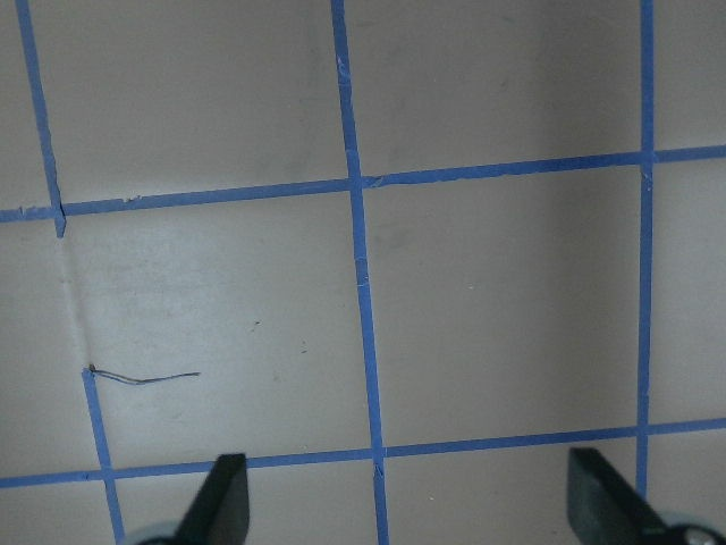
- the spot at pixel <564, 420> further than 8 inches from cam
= Yep.
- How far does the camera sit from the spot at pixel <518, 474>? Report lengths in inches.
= 18.9
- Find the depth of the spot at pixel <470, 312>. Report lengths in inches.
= 17.8
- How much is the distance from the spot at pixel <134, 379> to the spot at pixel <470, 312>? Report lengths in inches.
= 11.7
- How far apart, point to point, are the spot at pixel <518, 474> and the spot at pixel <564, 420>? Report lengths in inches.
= 2.5
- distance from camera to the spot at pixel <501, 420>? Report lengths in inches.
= 18.6
